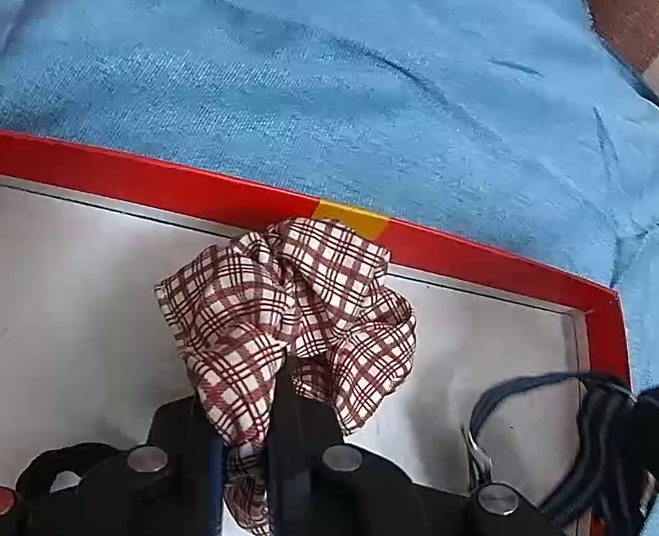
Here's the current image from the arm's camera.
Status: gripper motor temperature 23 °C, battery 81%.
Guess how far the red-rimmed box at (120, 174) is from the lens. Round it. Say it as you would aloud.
Fourteen centimetres
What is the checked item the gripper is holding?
A scrunchie.
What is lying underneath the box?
A blue cloth.
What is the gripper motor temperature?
The gripper motor temperature is 23 °C.
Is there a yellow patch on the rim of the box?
Yes, there is.
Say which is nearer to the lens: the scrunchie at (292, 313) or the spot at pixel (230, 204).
The scrunchie at (292, 313)
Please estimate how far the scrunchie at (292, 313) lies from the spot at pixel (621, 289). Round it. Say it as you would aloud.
Twenty-three centimetres
